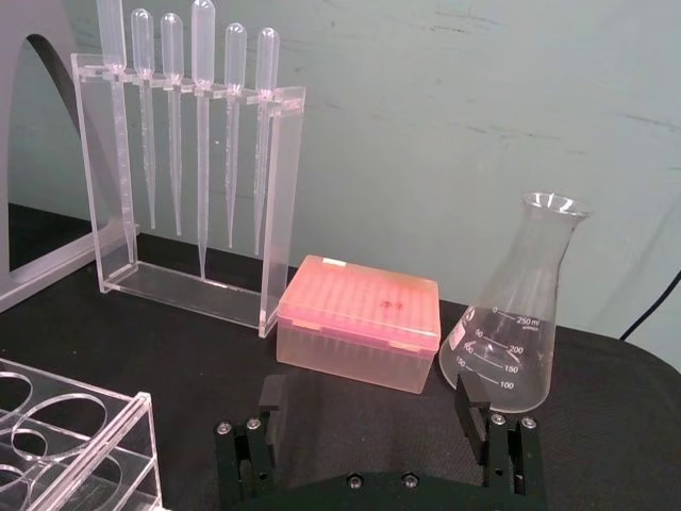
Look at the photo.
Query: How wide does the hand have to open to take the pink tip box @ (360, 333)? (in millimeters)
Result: 117 mm
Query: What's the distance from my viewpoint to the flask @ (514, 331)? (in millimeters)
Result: 293 mm
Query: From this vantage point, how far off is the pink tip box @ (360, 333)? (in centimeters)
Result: 30 cm
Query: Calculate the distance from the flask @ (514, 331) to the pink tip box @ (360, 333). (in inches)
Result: 4 in
